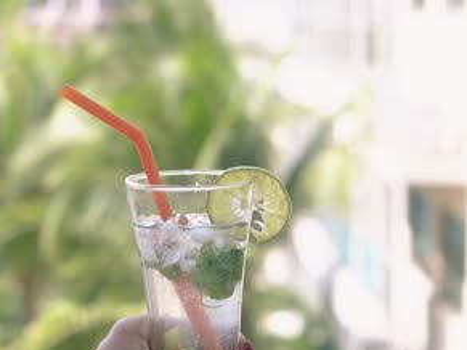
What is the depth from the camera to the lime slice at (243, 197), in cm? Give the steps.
Edge pixels: (207, 204), (291, 204)
True size across the view ~ 4.9 cm
Size in the image = 291 - 207 = 84 px
Focal length ~ 2030 px
Depth = focal length * true size / size in the image = 2030 * 4.9 / 84 = 118.4 cm
